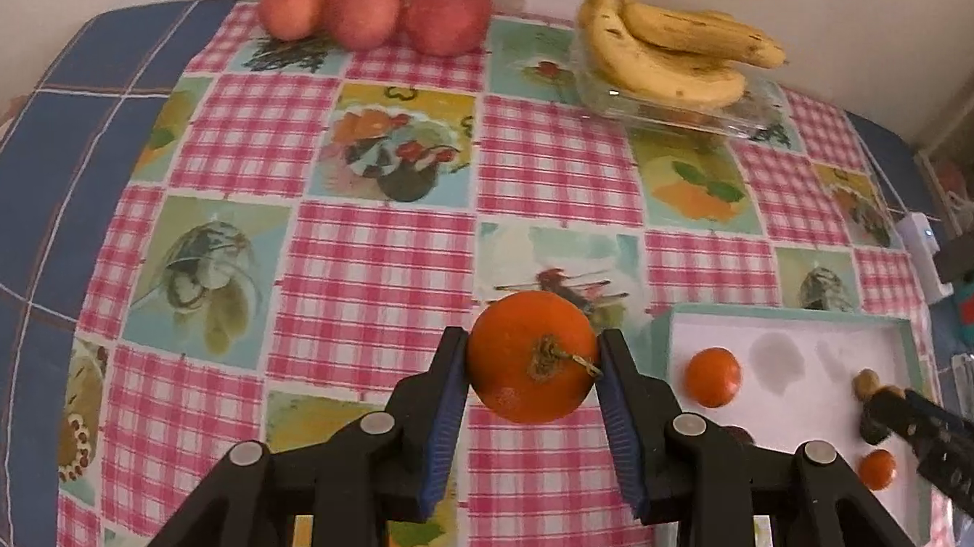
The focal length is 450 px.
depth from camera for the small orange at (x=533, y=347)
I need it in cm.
Roughly 10.4 cm.
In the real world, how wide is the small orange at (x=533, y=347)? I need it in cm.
Roughly 3.2 cm.
